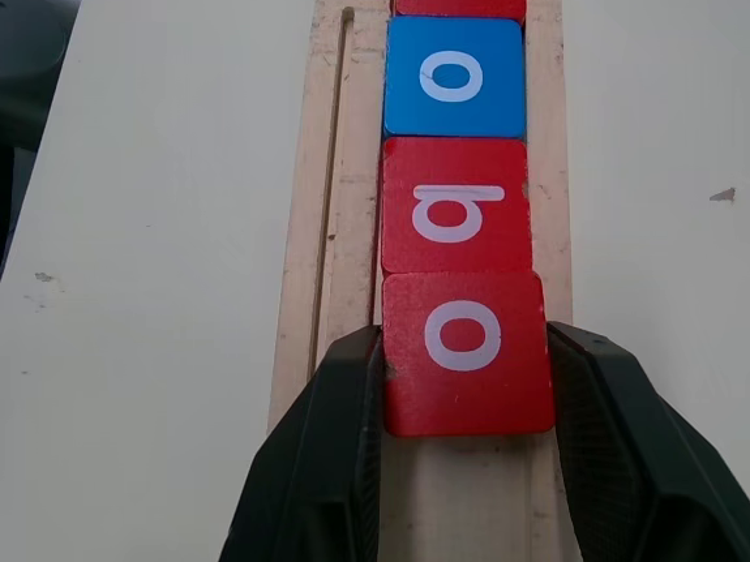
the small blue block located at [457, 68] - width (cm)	3
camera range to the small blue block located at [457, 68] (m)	0.11
